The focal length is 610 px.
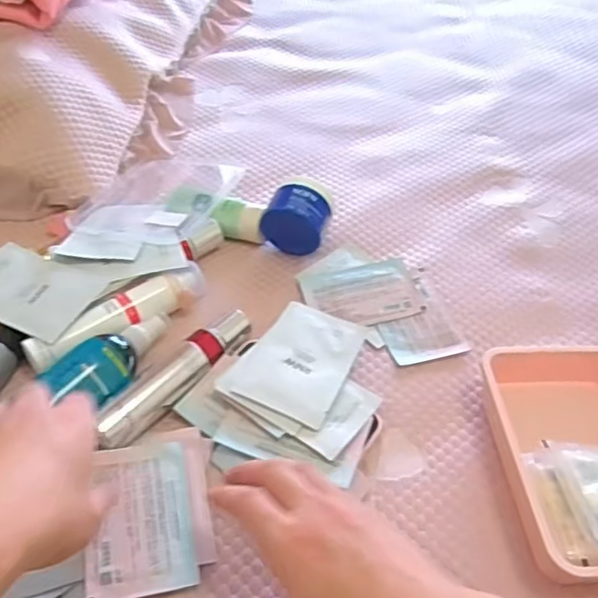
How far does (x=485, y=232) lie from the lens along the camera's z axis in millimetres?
720

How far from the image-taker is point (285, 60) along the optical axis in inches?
40.25

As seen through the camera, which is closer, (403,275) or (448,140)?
(403,275)

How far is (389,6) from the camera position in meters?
1.158

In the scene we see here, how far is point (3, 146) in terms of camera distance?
718 millimetres

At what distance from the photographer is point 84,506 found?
0.313 metres

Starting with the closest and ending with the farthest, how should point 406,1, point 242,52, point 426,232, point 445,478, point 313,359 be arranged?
point 445,478 < point 313,359 < point 426,232 < point 242,52 < point 406,1

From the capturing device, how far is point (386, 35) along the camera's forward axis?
109.7 centimetres

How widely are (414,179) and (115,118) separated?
39.8cm

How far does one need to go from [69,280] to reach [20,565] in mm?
362

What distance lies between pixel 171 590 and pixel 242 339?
9.16 inches

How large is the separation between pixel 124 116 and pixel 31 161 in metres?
0.150

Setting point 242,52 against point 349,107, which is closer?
point 349,107

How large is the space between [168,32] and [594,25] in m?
0.789

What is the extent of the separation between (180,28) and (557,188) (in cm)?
64.3

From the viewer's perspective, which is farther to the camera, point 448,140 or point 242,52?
point 242,52

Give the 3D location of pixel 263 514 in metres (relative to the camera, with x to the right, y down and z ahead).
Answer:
(-0.020, 0.124, 0.347)

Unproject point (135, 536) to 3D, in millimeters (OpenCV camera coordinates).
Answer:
(-119, 174, 438)

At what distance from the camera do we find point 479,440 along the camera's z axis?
20.74 inches

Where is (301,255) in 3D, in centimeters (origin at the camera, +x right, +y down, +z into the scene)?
(0.3, -4.9, 68.3)

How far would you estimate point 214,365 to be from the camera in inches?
21.59

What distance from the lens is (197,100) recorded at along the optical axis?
90.8 centimetres

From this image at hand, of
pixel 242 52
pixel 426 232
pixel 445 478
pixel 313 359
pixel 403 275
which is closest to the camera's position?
pixel 445 478
